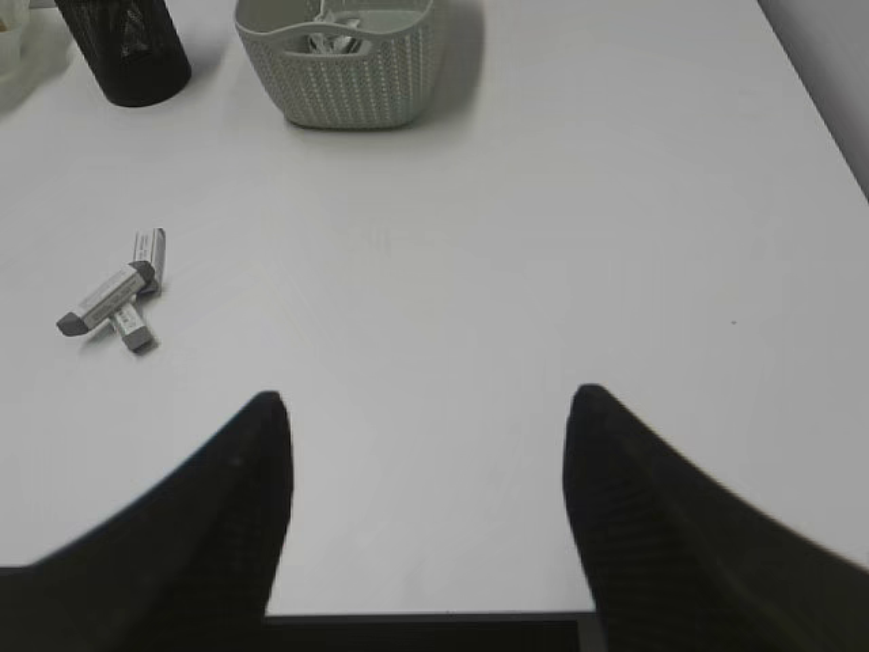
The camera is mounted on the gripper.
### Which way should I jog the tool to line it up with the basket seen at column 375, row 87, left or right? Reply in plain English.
From what I can see, left.

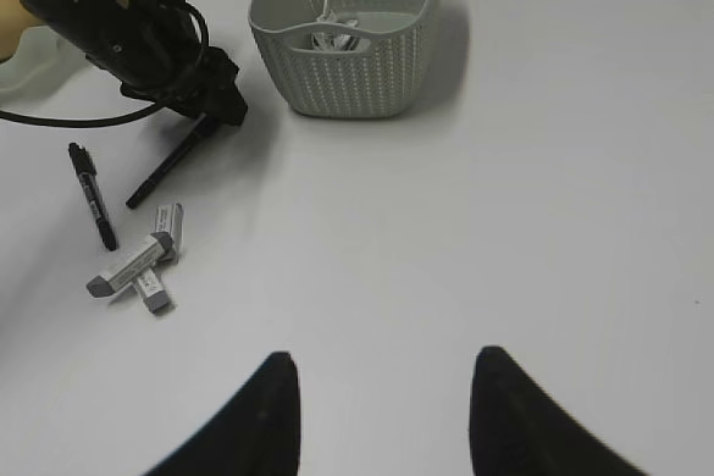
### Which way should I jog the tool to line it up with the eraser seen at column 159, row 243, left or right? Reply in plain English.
From what I can see, left.

